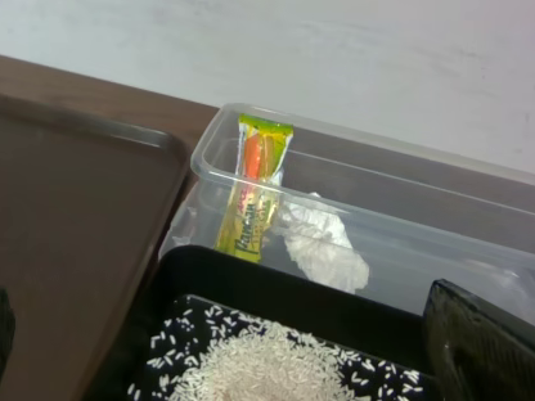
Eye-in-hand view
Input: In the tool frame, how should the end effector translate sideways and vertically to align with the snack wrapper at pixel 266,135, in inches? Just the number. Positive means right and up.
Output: [1.8, -1.9]
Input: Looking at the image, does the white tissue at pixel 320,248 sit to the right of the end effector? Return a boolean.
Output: True
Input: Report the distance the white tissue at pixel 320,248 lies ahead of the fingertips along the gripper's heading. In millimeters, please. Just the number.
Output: 200
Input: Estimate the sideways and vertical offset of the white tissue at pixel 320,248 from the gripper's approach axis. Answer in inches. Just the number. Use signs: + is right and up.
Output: [3.4, -4.8]
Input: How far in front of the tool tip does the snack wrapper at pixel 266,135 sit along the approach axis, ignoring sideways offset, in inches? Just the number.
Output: 10.2
